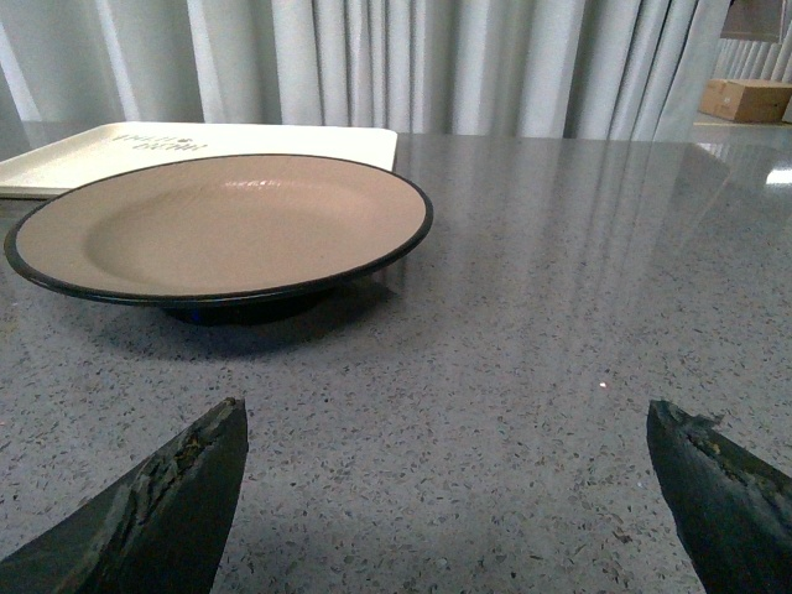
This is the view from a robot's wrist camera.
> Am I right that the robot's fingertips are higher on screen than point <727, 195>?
no
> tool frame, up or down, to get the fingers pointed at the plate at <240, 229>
down
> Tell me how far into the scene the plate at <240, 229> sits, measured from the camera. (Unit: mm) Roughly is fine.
326mm
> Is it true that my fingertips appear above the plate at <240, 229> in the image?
no
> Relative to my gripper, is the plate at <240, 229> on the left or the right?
left
